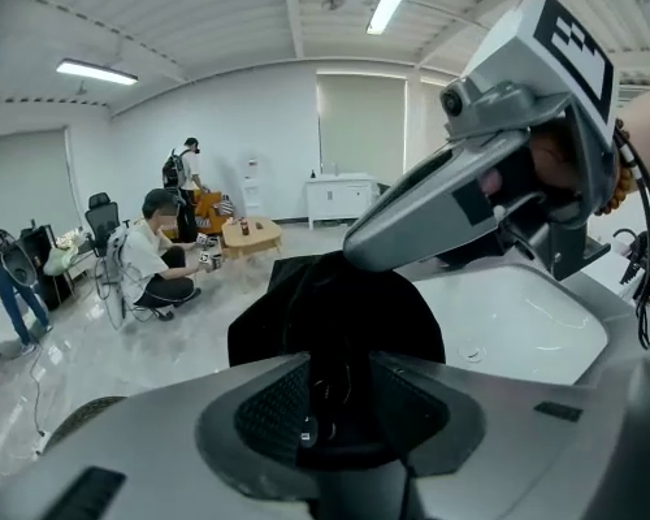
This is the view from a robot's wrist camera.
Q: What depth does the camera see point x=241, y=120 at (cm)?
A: 274.5 cm.
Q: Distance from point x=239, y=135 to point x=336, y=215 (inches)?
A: It comes to 83.6 in.
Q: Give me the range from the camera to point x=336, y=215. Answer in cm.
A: About 312.4 cm.
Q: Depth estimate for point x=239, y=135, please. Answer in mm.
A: Estimated at 2853 mm.
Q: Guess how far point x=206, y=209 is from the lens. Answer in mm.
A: Looks like 2854 mm.
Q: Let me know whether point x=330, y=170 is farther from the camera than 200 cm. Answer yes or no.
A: yes
